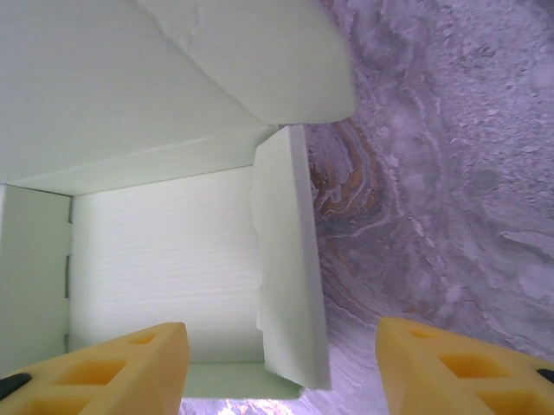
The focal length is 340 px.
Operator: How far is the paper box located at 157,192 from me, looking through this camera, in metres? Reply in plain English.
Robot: 0.195m from the camera.
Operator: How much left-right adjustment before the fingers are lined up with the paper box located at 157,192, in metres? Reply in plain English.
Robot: My estimate is 0.070m left.
